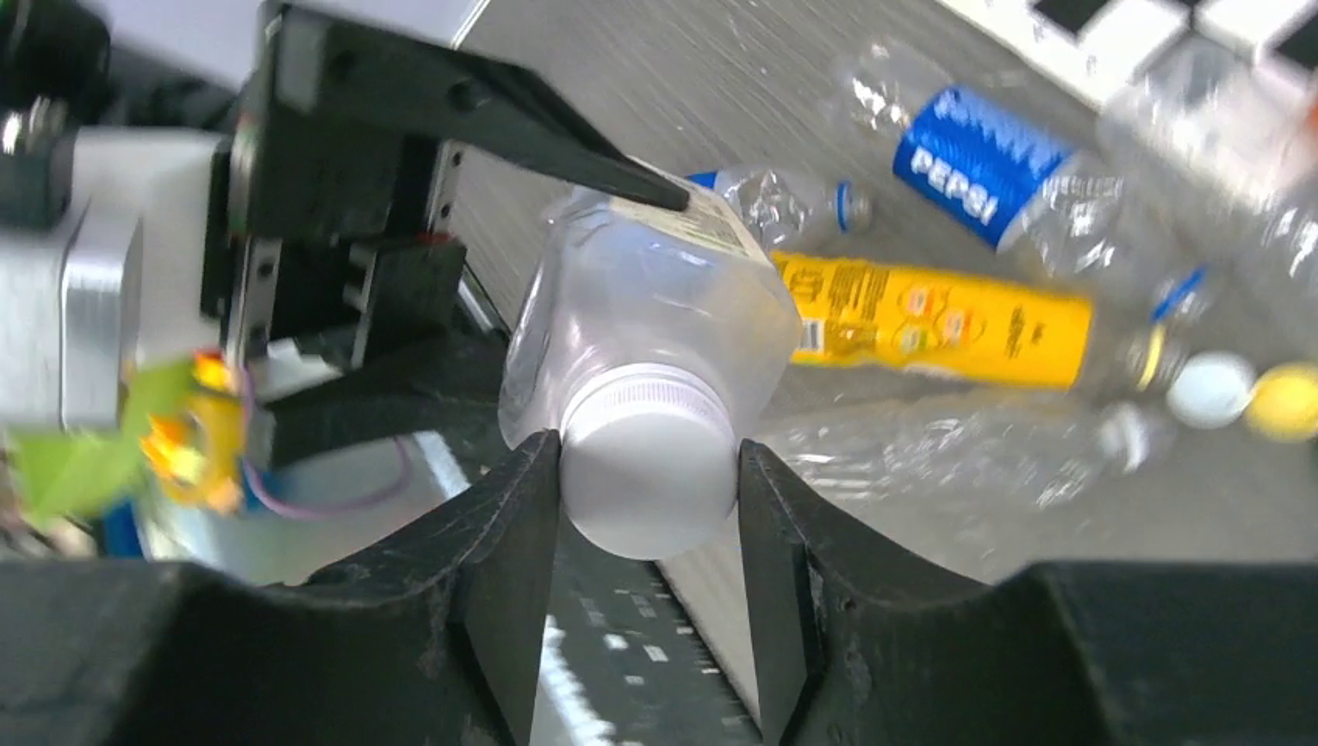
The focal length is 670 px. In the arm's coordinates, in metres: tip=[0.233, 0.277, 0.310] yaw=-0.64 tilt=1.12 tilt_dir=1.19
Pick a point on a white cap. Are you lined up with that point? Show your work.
White cap: at (647, 473)
Going straight down, the gripper lands at: (648, 450)
Offset right in the image ≈ 0.005 m
Offset up in the image ≈ -0.005 m
Image right, in the arm's axes = (cos(yaw), sin(yaw)) = (cos(-0.64), sin(-0.64)) = (0.802, -0.597)
Image up, in the arm's axes = (-sin(yaw), cos(yaw)) = (0.597, 0.802)
Move = offset right · image right + offset up · image up = 0.005 · (0.802, -0.597) + (-0.005) · (0.597, 0.802) = (0.001, -0.007) m
Goal = tip + move = (0.233, 0.277) + (0.001, -0.007) = (0.234, 0.270) m
Distance to move = √(0.001² + (-0.007)²) = 0.007 m
Lined up (within 0.02 m)? 0.007 < 0.02, so yes
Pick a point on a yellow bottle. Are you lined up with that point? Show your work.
Yellow bottle: at (917, 319)
Going straight down, the gripper lands at: (648, 450)
Offset right in the image ≈ 0.032 m
Offset up in the image ≈ 0.080 m
Image right, in the arm's axes = (cos(yaw), sin(yaw)) = (cos(-0.64), sin(-0.64)) = (0.802, -0.597)
Image up, in the arm's axes = (-sin(yaw), cos(yaw)) = (0.597, 0.802)
Move = offset right · image right + offset up · image up = 0.032 · (0.802, -0.597) + 0.080 · (0.597, 0.802) = (0.073, 0.045) m
Goal = tip + move = (0.233, 0.277) + (0.073, 0.045) = (0.306, 0.322) m
Distance to move = √(0.073² + 0.045²) = 0.086 m
Lined up (within 0.02 m)? 0.086 ≥ 0.02, so no
